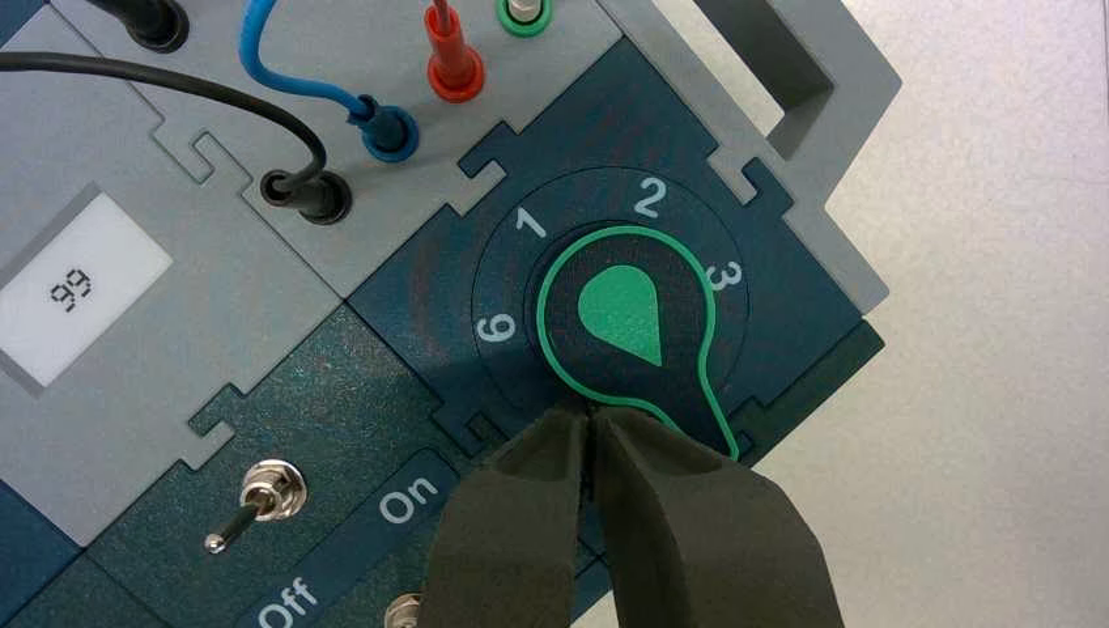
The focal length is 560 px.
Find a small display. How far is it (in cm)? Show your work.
Location: (90, 274)
Edge pixels: (37, 254), (107, 326)
Span in the image = sqrt((107 - 37)**2 + (326 - 254)**2) = 100 px
Actual span ~ 2.3 cm
Depth = focal length * actual span / span in the image = 560 * 2.3 / 100 = 12.9 cm
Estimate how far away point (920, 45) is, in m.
0.217
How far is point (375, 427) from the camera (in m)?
0.138
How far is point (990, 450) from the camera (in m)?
0.236
